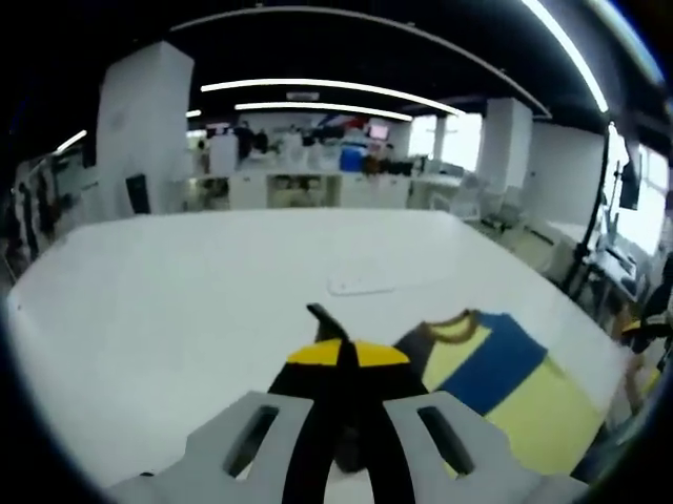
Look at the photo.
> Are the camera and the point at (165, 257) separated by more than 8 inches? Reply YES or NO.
YES
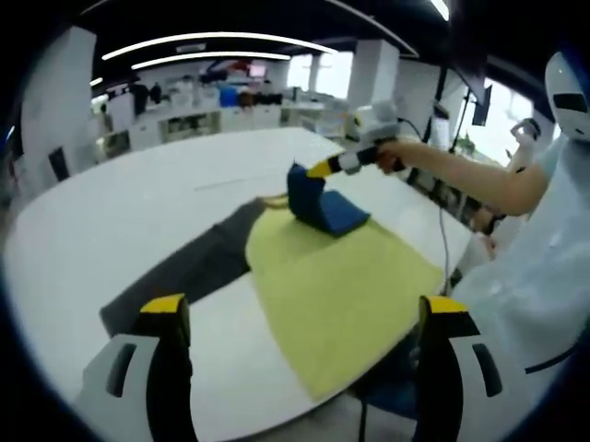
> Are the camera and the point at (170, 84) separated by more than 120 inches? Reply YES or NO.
YES
